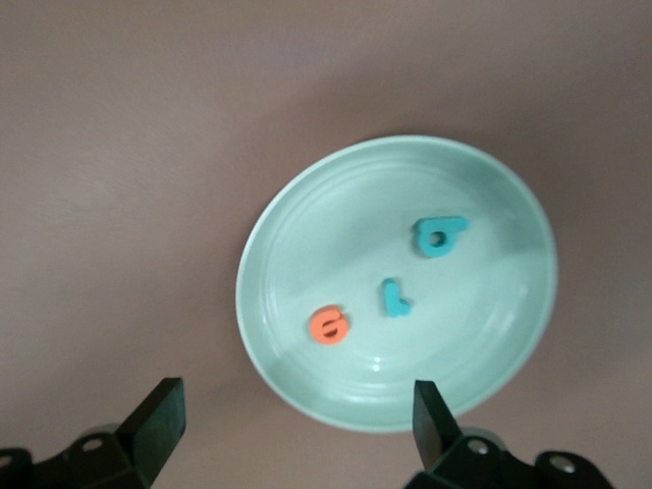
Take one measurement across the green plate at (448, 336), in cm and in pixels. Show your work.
True span ~ 19.8 cm
Edges: (238, 326), (552, 238)
Span in the image = sqrt((552 - 238)**2 + (326 - 238)**2) = 326 px
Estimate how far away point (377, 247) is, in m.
0.254
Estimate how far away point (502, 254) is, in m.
0.257
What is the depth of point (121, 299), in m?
0.259
